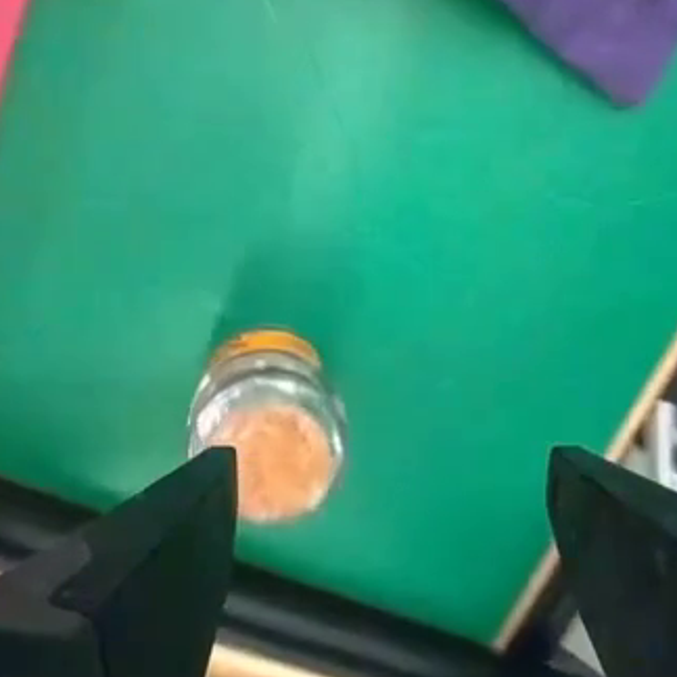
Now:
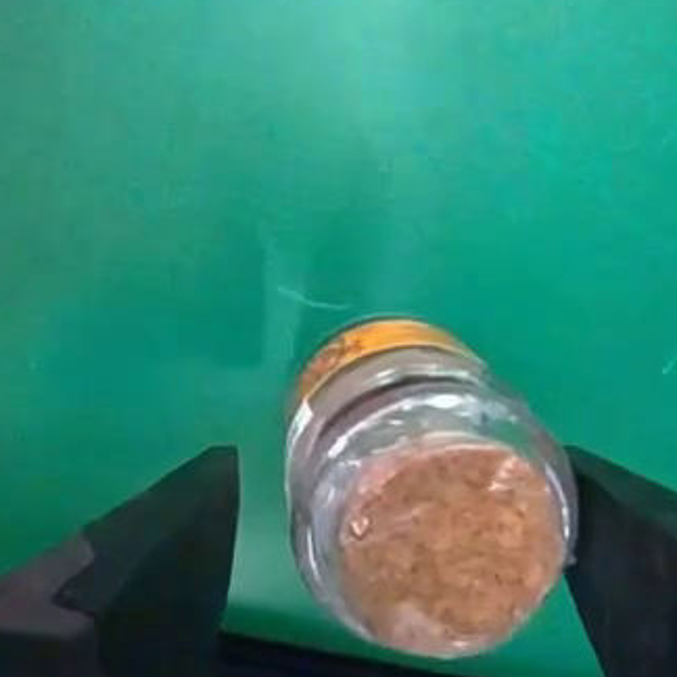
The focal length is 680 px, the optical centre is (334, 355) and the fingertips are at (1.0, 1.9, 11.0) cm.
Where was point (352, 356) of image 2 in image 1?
[241, 350]
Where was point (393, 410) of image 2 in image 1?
[252, 385]
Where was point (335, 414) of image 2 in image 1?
[222, 383]
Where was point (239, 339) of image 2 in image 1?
[174, 327]
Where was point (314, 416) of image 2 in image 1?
[211, 381]
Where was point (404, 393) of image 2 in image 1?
[261, 377]
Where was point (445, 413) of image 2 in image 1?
[281, 391]
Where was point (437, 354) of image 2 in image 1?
[292, 358]
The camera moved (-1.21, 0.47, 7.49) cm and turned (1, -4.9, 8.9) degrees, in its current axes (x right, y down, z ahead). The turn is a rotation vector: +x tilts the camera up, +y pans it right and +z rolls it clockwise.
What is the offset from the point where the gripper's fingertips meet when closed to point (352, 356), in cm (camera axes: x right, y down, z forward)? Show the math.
Same point in image 1: (241, 350)
Lens distortion: small
Without the rotation = (241, 350) rotated by (-1, 4.9, -8.9) degrees = (301, 372)
Disparity in x = 301 − 352 = -51 px
Pixels from centre = 301 − 334 = -33 px
Depth = (focal length × move right − pixels from centre × move ahead) / disparity = (680 × (-1.21) − (-33) × 7.49) / (-51) = (-822.8 − (-247.17)) / (-51) = -575.63 / (-51) = 11.3 cm
Right of the camera = (x − centre x) × depth / focal length = (352 − 334) × 11.3 / 680 = 0.3 cm
Down from the camera = (y − centre y) × depth / focal length = (356 − 355) × 11.3 / 680 = 0.0 cm
Offset = (right, down, depth) − fingertips = (0.3, 0.0, 11.3) − (1.0, 1.9, 11.0) = (-0.7, -1.9, 0.3) cm
Would the fingertips close on that exact spot? maybe
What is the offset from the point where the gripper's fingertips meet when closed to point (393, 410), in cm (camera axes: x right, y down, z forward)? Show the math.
Same point in image 1: (252, 385)
Lens distortion: small
Without the rotation = (252, 385) rotated by (-1, 4.9, -8.9) degrees = (317, 404)
Disparity in x = 317 − 393 = -76 px
Pixels from centre = 317 − 334 = -17 px
Depth = (focal length × move right − pixels from centre × move ahead) / disparity = (680 × (-1.21) − (-17) × 7.49) / (-76) = (-822.8 − (-127.33)) / (-76) = -695.47 / (-76) = 9.2 cm
Right of the camera = (x − centre x) × depth / focal length = (393 − 334) × 9.2 / 680 = 0.8 cm
Down from the camera = (y − centre y) × depth / focal length = (410 − 355) × 9.2 / 680 = 0.7 cm
Offset = (right, down, depth) − fingertips = (0.8, 0.7, 9.2) − (1.0, 1.9, 11.0) = (-0.2, -1.2, -1.8) cm
Would the fingertips close on that exact spot? maybe
